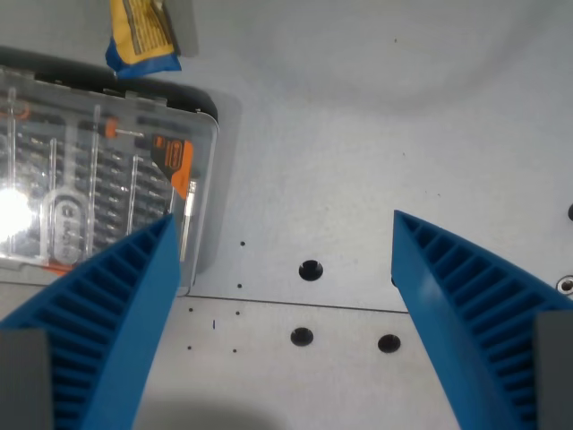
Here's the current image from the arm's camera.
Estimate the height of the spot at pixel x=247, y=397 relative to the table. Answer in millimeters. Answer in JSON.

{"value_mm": 0}

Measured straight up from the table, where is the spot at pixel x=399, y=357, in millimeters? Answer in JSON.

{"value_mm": 0}

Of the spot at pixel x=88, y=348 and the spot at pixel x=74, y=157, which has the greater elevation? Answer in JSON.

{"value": "spot at pixel x=88, y=348"}

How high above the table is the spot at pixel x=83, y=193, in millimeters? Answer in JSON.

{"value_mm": 21}

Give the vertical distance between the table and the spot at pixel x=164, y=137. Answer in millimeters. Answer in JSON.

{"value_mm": 21}

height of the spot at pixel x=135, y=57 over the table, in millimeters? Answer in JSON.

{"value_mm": 29}

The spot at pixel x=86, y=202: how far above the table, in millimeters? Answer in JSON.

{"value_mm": 21}

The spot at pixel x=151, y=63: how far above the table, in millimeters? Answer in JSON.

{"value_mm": 25}

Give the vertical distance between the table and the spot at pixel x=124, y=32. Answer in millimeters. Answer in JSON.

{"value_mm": 29}

